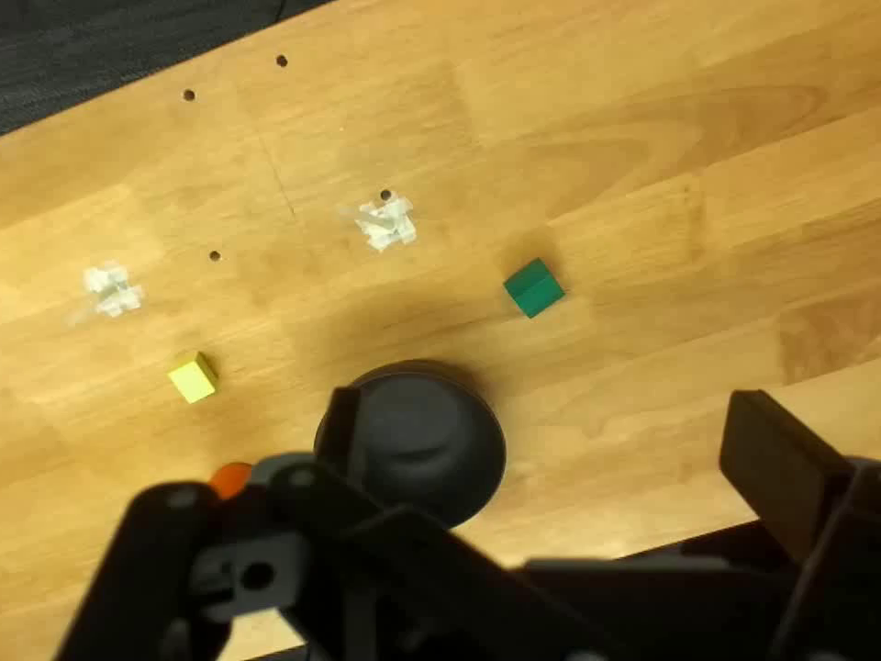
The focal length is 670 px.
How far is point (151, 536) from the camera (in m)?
0.10
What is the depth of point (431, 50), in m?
0.52
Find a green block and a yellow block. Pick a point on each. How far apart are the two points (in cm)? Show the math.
Green block: at (533, 287), depth ≈ 56.3 cm
Yellow block: at (195, 379), depth ≈ 60.7 cm
Offset in the image plane ≈ 30.8 cm
Depth offset = 60.7 − 56.3 = 4.4 cm
Total distance = √(offset in the image plane² + depth offset²) = √(30.8² + 4.4²) = 31.1 cm
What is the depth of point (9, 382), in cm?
64.0
